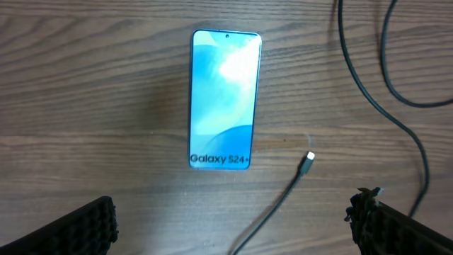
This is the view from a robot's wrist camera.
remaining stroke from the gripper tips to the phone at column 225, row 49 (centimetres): 18.9
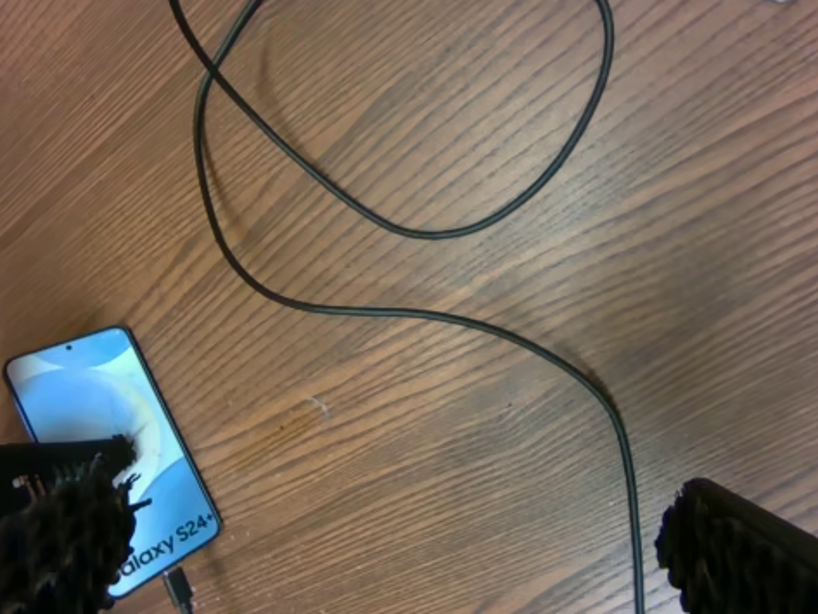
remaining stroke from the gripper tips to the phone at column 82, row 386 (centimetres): 23.2
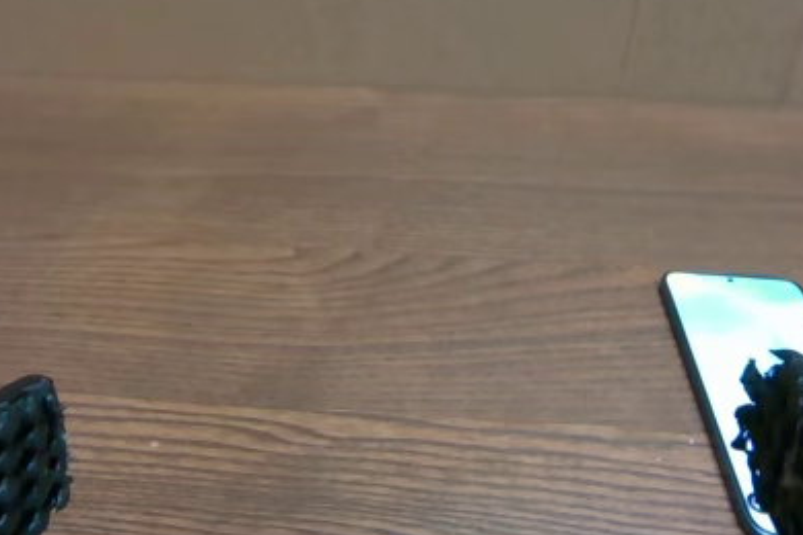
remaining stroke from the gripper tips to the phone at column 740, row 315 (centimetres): 21.0
